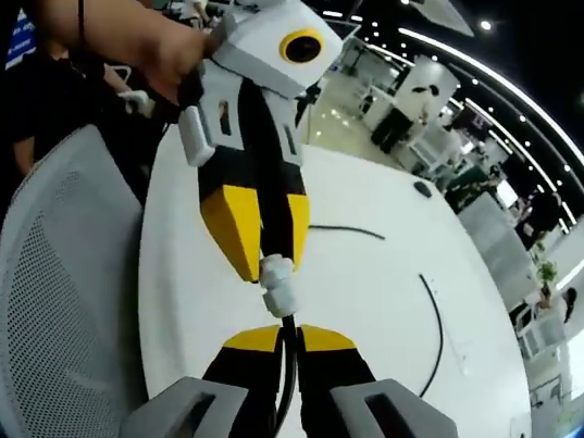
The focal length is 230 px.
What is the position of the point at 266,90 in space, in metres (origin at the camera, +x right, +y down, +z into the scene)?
(-0.016, -0.087, 0.138)

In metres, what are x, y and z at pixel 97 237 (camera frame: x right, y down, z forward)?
(-0.228, 0.023, 0.199)

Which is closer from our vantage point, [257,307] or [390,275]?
[257,307]

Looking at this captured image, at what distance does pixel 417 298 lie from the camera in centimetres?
43.4

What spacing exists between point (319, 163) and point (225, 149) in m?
0.53

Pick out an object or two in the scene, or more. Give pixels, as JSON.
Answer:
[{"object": "thin black cable", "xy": [289, 366]}]

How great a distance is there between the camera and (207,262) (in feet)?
0.99

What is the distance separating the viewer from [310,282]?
35.3 cm

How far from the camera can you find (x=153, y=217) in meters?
0.30

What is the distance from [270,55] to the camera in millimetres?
109

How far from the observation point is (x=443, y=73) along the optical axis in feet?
12.73

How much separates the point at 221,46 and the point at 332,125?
3487 mm

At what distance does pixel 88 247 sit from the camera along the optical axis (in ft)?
0.60

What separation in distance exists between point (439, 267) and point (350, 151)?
2.62 metres

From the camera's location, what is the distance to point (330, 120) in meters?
3.38

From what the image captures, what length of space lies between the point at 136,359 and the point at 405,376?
409 millimetres

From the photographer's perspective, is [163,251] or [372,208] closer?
[163,251]

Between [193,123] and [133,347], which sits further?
[133,347]
